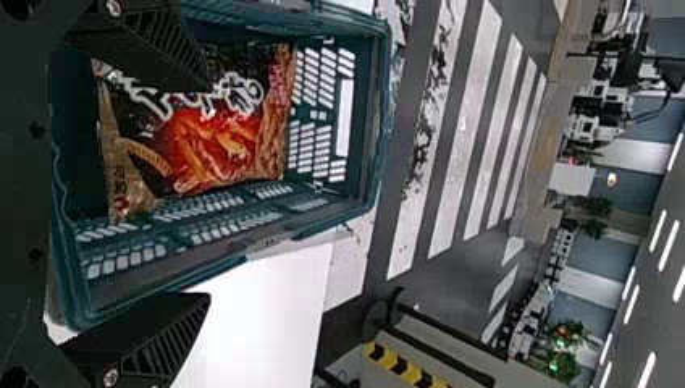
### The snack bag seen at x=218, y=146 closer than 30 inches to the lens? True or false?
true

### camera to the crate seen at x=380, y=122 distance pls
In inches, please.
The depth is 14.7 inches.

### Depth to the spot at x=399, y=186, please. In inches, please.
The depth is 96.2 inches.

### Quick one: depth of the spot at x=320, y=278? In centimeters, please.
Roughly 64.6 centimeters from the viewpoint.

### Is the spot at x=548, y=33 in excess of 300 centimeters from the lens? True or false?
true

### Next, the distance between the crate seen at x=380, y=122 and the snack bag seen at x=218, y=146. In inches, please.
About 6.6 inches, straight-line.

